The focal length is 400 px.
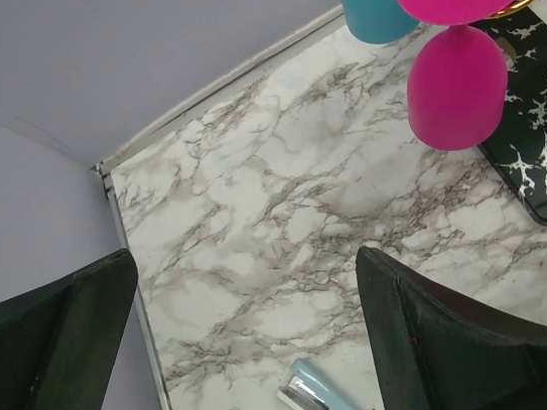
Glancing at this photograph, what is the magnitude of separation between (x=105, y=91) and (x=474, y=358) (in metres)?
0.63

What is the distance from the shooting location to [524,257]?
0.43m

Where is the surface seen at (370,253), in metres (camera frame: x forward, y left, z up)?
(0.139, -0.034, -0.017)

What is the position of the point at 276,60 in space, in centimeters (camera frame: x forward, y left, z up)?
(62.4, -0.4, 22.7)

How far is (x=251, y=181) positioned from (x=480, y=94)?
33.2 cm

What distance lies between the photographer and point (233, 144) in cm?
60.3

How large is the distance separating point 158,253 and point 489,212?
0.45 metres

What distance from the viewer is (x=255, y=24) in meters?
0.59

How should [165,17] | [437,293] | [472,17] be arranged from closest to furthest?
[437,293], [472,17], [165,17]

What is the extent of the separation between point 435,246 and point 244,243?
0.25m

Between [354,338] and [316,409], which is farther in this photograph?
[354,338]

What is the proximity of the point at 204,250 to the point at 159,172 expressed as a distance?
16.2cm

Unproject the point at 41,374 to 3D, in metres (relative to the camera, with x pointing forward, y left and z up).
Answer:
(0.084, 0.051, -0.037)

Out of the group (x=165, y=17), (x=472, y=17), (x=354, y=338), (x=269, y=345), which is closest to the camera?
(x=472, y=17)

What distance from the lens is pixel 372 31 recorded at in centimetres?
41.4

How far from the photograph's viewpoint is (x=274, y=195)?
555 millimetres

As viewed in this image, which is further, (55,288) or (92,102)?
(92,102)

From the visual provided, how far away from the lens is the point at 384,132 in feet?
1.73

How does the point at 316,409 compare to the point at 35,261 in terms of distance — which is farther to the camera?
the point at 35,261

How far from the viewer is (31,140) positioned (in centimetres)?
60.3

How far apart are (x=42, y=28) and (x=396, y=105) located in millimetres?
459

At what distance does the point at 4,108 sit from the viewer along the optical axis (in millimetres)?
542

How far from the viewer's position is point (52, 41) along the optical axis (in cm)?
49.3
